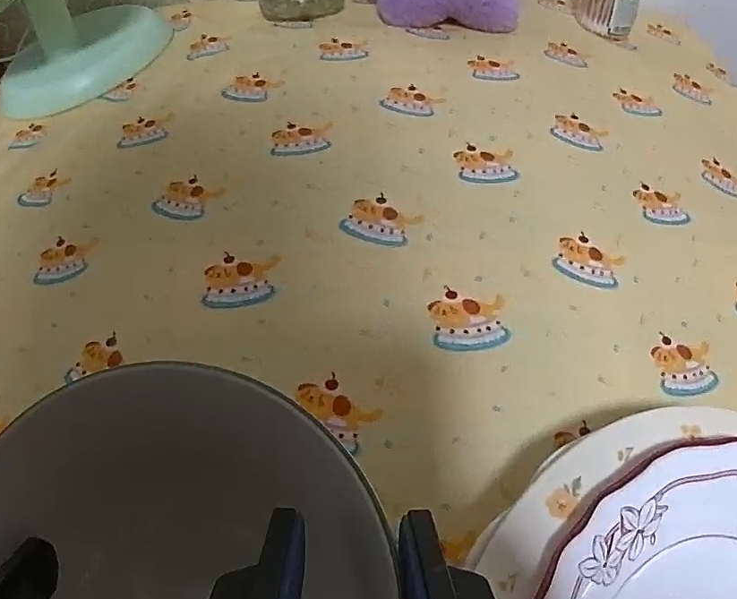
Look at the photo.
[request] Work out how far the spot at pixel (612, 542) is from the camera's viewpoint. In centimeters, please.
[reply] Approximately 15.9 cm.
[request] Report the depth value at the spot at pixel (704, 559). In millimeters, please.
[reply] The camera is 168 mm from the spot at pixel (704, 559).
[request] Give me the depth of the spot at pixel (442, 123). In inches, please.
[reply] 13.9 in.
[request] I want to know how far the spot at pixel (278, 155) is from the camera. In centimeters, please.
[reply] 33.5 cm from the camera.
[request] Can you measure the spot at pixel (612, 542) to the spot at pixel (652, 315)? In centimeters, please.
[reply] 14.6 cm
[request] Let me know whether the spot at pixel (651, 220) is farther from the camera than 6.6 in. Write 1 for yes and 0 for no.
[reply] 1
